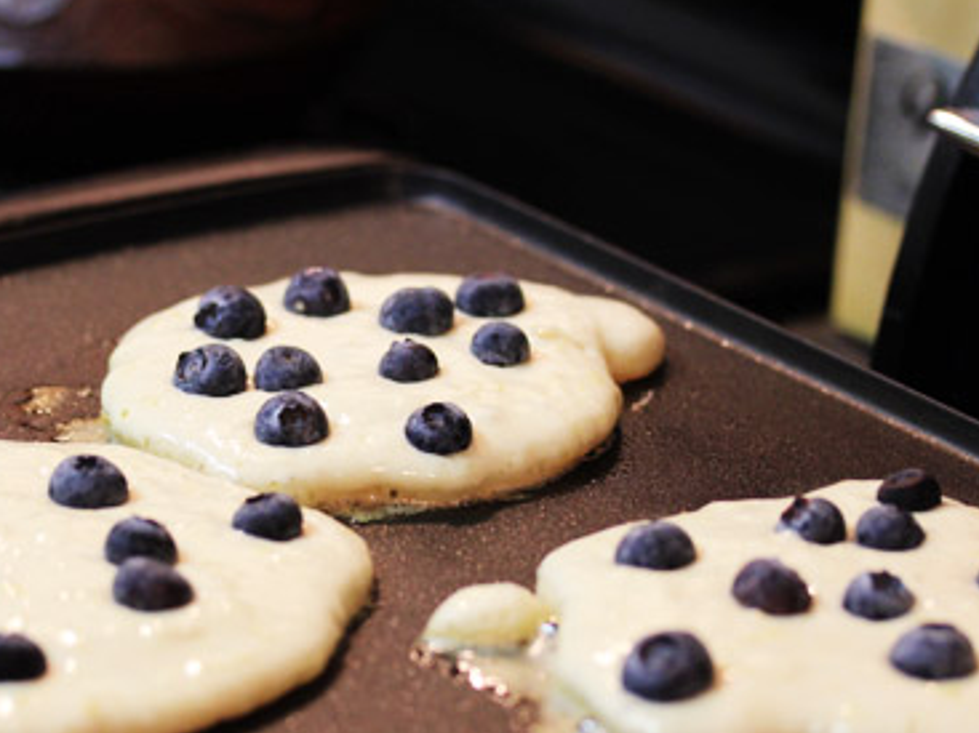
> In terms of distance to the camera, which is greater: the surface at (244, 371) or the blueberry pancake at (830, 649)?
the surface at (244, 371)
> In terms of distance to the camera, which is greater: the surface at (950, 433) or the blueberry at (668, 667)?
the surface at (950, 433)
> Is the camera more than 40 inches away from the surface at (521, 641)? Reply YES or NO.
NO
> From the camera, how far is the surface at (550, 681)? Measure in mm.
~484 millimetres
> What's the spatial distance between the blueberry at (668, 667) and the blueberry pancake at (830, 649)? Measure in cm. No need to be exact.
~3 centimetres
